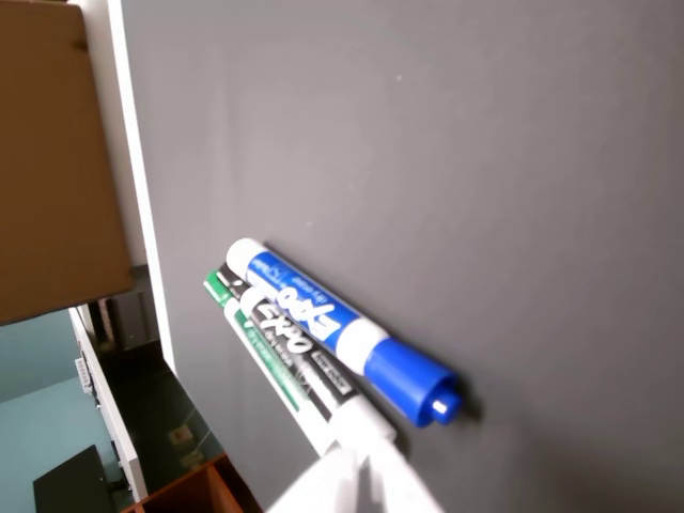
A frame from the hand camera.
How much further away from here is the surface at x=196, y=127 than the surface at x=649, y=317? Roughly is fine. 15 centimeters.
The surface at x=649, y=317 to the surface at x=558, y=164, how far? Roughly is fine. 3 centimeters.
please estimate depth for the surface at x=335, y=255
Roughly is fine. 13 centimeters.
Which is nearer to us in this shot, the surface at x=585, y=203 or the surface at x=297, y=462? The surface at x=585, y=203.
the depth at the surface at x=646, y=266? Roughly is fine. 6 centimeters.
